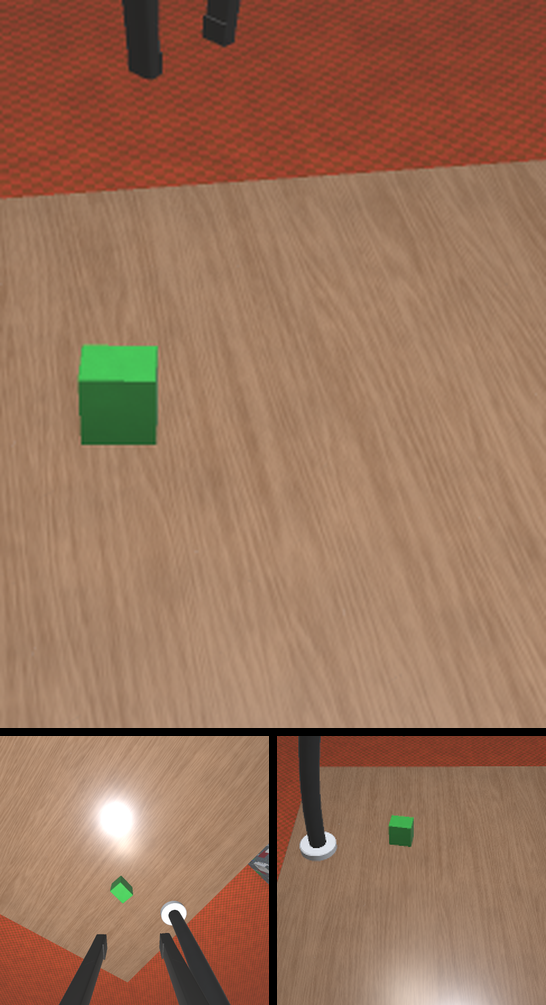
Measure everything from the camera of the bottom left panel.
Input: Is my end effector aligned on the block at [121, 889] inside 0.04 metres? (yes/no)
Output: no
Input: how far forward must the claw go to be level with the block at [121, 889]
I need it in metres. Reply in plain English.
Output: Estimated 0.286 metres.
